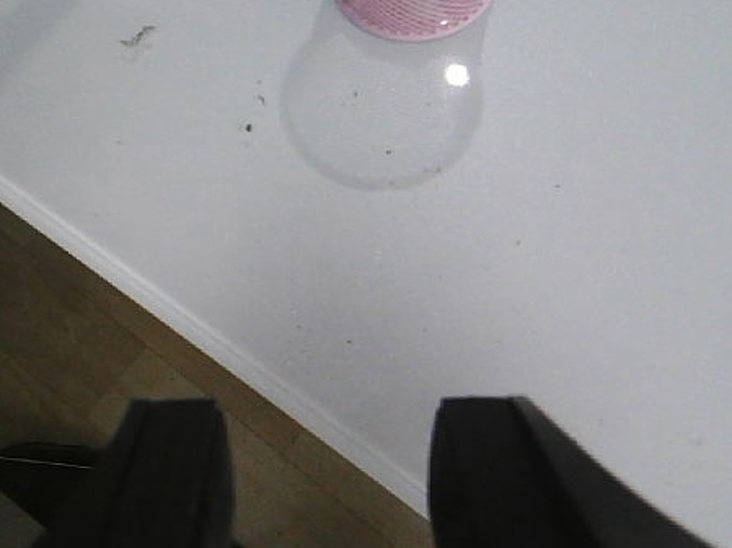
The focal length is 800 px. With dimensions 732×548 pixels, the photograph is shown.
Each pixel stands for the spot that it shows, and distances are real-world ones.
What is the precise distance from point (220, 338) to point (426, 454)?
0.307 ft

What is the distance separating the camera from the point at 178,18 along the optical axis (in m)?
0.376

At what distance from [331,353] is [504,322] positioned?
0.231 feet

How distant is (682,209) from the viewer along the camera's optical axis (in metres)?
0.338

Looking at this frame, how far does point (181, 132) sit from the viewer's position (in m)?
0.356

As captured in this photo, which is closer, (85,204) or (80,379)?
(85,204)

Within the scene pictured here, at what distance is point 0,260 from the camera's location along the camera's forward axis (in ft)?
3.759

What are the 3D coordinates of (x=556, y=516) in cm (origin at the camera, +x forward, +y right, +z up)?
(9.0, 2.1, -2.6)

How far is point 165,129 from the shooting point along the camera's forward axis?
356mm

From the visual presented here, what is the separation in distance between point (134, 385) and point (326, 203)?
81.7 centimetres

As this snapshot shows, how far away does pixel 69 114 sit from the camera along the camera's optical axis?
36.0 centimetres

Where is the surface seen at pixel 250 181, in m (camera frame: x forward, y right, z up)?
(0.347, -0.051, 0.041)

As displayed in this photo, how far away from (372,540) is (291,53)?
2.460 ft

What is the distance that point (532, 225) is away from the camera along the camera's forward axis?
33.7 cm

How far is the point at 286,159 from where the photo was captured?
350mm

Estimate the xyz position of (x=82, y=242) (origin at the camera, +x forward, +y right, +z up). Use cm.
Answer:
(33.9, -12.2, 1.4)

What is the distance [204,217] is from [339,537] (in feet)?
2.401

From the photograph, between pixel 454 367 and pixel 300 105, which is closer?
pixel 454 367

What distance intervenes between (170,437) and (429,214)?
25.0 cm

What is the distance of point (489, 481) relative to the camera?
0.096 m

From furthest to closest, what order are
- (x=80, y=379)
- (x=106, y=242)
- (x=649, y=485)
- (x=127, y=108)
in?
1. (x=80, y=379)
2. (x=127, y=108)
3. (x=106, y=242)
4. (x=649, y=485)

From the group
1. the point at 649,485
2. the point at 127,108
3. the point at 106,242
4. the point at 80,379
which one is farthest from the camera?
the point at 80,379

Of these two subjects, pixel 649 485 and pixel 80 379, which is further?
pixel 80 379
